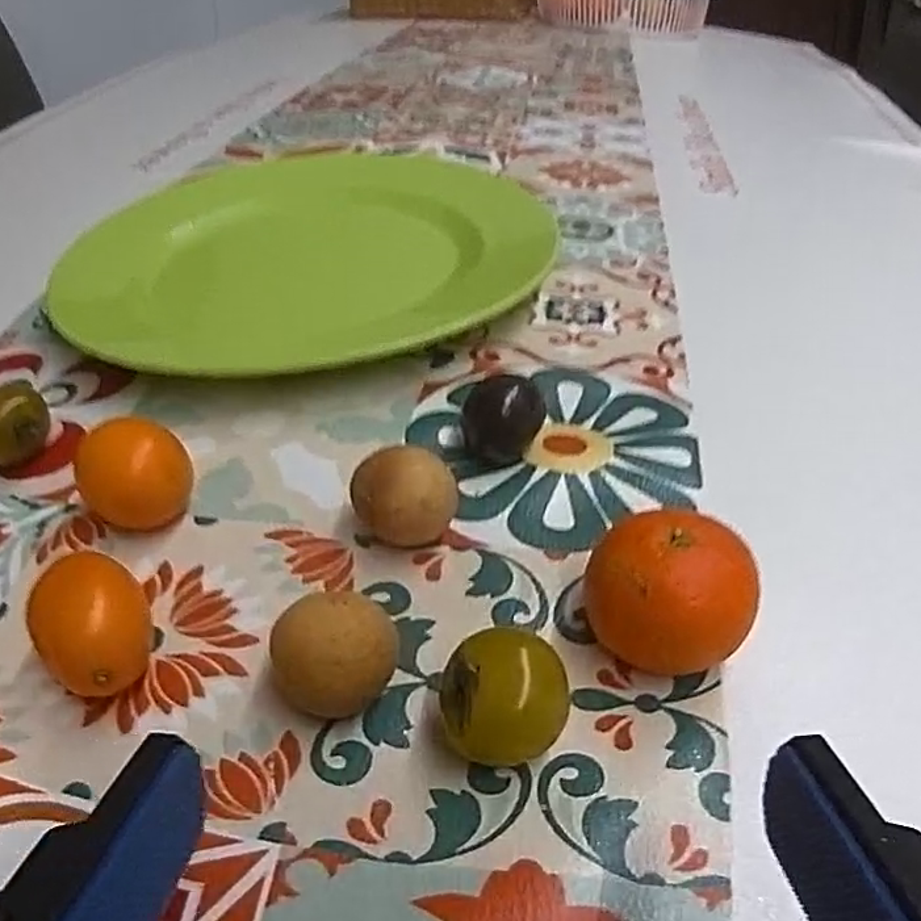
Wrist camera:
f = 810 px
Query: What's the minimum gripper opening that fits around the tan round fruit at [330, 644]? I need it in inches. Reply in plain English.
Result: The breadth of the tan round fruit at [330, 644] is about 1 inch.
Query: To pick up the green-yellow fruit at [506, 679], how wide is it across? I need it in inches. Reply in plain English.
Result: The green-yellow fruit at [506, 679] is roughly 1 inch across.
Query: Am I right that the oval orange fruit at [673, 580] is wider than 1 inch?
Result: yes
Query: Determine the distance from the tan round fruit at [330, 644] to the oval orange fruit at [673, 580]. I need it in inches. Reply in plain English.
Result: The Euclidean distance from the tan round fruit at [330, 644] to the oval orange fruit at [673, 580] measures 3 inches.
